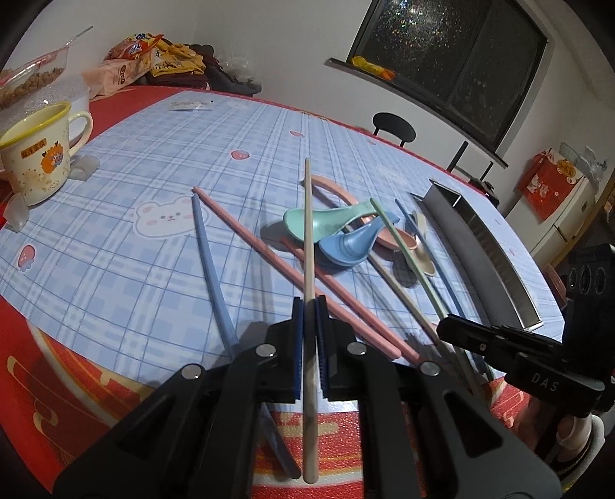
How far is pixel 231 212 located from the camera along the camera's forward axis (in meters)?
0.201

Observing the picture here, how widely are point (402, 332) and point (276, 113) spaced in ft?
1.603

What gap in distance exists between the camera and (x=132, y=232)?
0.149 meters

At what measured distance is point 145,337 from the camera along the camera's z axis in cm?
10.6

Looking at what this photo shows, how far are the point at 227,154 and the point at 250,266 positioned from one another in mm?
175

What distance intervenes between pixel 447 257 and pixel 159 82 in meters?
0.858

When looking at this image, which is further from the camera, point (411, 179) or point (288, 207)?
point (411, 179)

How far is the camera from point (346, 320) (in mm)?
160

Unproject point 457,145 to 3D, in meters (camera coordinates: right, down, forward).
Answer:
(1.036, -0.699, 1.290)

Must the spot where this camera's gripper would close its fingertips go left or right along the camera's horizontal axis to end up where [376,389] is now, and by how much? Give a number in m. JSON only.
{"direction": "right", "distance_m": 0.021}

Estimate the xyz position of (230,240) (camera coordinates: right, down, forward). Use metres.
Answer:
(-0.060, -0.005, 0.178)

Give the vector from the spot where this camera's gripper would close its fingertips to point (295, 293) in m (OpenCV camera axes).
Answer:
(-0.009, -0.001, 0.034)

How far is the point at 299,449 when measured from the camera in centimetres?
9.2

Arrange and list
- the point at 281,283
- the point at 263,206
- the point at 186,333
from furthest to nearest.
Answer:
1. the point at 263,206
2. the point at 281,283
3. the point at 186,333

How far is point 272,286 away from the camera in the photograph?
163mm

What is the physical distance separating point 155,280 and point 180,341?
4.6cm

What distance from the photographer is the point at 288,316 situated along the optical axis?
0.495 feet

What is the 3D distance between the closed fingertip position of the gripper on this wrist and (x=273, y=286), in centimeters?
4.1

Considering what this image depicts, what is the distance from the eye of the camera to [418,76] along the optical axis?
107.8cm

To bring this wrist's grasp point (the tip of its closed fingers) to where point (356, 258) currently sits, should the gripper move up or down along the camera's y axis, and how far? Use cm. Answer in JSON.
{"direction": "up", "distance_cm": 2.6}

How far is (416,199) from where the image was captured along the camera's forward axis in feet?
1.208

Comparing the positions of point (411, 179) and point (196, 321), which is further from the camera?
point (411, 179)

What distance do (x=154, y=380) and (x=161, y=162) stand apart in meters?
0.227

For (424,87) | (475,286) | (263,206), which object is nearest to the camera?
(263,206)

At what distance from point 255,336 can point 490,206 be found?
0.840 metres

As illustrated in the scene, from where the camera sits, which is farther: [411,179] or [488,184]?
[488,184]

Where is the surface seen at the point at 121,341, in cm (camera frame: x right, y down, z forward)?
(-10.8, 5.5, 9.7)
